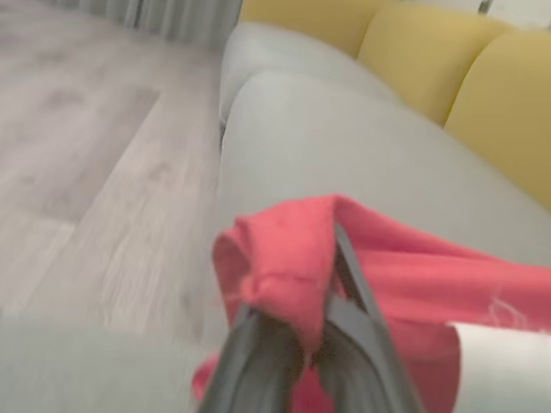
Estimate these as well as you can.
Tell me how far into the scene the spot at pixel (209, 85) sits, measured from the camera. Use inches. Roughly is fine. 98
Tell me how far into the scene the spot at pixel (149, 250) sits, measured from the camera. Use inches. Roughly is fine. 42
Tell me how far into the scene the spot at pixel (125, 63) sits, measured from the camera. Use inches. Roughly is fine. 94
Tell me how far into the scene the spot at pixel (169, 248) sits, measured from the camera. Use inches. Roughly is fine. 43
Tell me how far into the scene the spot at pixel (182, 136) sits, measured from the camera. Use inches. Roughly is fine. 68
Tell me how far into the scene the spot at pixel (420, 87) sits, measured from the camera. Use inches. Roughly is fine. 67
